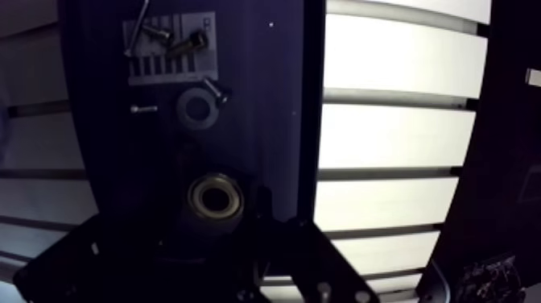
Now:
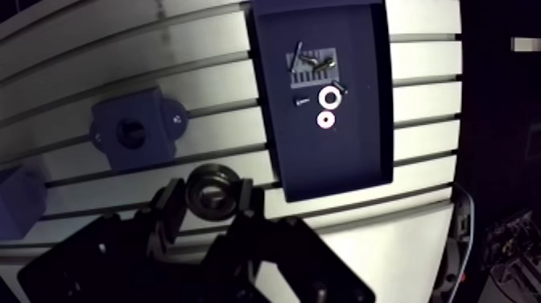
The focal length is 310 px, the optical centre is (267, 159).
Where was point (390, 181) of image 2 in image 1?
hidden
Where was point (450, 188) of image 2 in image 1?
[419, 276]
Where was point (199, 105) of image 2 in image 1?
[19, 101]
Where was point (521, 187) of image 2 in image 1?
[508, 230]
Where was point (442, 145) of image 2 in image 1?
[417, 216]
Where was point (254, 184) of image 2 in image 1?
hidden
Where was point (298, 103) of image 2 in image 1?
[132, 114]
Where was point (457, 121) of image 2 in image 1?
[454, 179]
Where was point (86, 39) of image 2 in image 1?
out of view
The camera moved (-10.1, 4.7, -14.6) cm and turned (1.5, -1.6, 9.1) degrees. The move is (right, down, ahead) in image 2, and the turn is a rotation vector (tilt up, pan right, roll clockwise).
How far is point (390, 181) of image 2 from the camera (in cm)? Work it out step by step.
In image 1: hidden, so can't triangulate
Estimated depth ≈ 32.9 cm
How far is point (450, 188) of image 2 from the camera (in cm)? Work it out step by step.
In image 1: (419, 276)
Lens distortion: too large to triangulate
Estimated depth ≈ 38.0 cm
